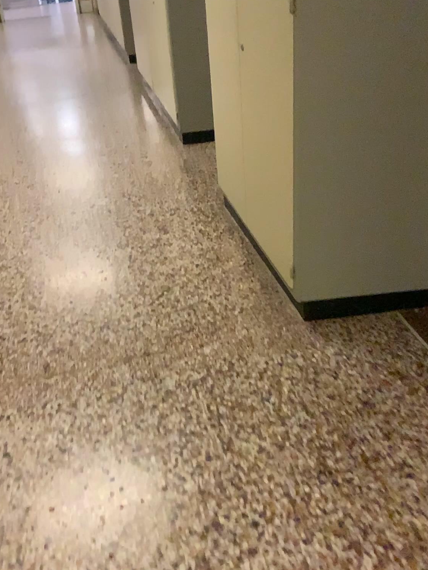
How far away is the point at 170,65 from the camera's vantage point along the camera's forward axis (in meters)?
4.32

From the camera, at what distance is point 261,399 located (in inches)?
80.8

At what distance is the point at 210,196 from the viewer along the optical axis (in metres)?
3.64

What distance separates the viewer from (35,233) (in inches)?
134

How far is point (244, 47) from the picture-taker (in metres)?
2.35

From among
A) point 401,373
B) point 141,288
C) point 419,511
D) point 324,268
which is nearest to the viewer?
point 419,511

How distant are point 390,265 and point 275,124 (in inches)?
26.5

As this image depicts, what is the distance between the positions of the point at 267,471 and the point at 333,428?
270mm

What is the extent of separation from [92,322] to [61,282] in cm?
42

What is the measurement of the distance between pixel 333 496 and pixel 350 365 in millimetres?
590

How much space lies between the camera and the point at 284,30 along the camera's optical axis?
2000 mm

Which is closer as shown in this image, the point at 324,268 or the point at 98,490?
the point at 98,490

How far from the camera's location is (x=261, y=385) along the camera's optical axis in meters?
2.12

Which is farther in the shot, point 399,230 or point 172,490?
point 399,230

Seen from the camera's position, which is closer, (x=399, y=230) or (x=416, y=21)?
(x=416, y=21)

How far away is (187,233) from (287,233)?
102 centimetres

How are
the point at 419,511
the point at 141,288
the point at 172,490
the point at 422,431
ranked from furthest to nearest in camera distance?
the point at 141,288, the point at 422,431, the point at 172,490, the point at 419,511

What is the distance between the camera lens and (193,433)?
193 cm

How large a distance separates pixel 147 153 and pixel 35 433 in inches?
112

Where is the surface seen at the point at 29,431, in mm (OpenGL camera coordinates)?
(-611, -485, -2006)

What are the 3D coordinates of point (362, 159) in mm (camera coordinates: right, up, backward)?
(504, 429, -2083)

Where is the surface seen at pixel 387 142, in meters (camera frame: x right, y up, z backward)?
(0.58, 0.48, -2.06)

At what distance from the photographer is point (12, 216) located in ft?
12.0
